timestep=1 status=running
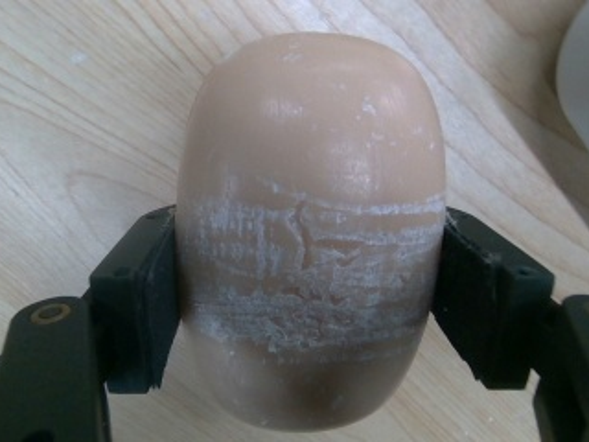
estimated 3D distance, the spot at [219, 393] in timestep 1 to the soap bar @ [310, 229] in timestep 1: 4.1 cm
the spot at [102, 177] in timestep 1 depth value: 11.4 cm
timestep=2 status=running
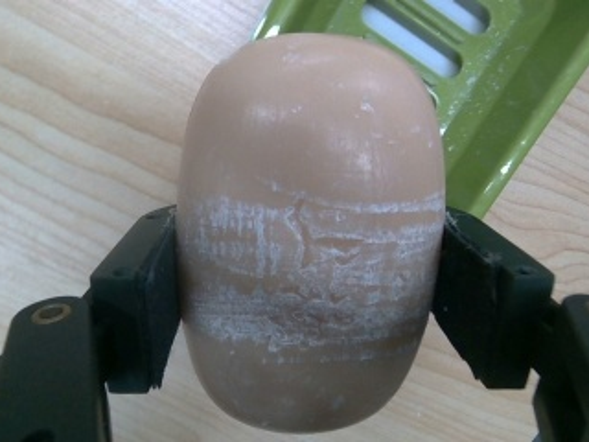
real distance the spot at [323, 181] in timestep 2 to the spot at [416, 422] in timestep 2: 17.5 cm
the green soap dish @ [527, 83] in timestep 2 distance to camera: 12.9 cm
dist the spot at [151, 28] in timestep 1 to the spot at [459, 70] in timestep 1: 8.5 cm
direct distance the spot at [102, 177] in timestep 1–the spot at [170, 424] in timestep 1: 9.1 cm
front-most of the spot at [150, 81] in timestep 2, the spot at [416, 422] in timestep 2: The spot at [150, 81] in timestep 2
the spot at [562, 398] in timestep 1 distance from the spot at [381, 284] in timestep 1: 3.3 cm
